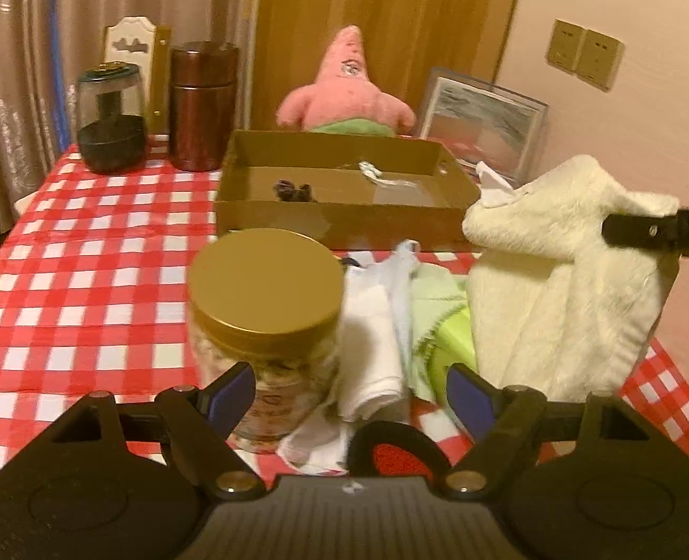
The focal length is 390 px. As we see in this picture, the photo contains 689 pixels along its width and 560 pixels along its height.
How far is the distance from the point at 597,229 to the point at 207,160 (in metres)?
0.533

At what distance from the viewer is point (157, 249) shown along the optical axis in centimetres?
41.6

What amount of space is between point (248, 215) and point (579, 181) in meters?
0.317

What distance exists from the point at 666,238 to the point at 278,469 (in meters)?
0.289

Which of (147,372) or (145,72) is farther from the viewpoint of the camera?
(145,72)

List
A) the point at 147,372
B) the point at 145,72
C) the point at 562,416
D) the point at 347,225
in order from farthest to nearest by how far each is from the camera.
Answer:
the point at 145,72 > the point at 347,225 > the point at 147,372 > the point at 562,416

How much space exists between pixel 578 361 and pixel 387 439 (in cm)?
14.3

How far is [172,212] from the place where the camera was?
1.555 ft

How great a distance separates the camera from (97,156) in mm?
490

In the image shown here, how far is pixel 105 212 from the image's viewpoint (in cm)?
45.2

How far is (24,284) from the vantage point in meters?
0.334

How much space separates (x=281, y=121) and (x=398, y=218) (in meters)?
0.272

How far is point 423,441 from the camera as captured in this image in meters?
0.269

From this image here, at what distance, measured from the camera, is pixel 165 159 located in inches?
22.77

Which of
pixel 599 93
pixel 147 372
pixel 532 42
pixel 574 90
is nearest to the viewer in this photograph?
pixel 147 372

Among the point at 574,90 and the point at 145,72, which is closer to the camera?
the point at 574,90

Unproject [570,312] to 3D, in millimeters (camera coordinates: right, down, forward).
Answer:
(133, 20, 203)

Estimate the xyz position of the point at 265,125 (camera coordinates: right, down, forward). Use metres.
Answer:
(-0.152, -0.293, 0.695)

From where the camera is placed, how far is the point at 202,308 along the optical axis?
0.636ft

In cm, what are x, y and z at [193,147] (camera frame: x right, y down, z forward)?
(-22.9, -19.9, 53.7)

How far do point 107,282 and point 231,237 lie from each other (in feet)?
0.729

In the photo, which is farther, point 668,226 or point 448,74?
point 448,74

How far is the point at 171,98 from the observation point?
19.44 inches
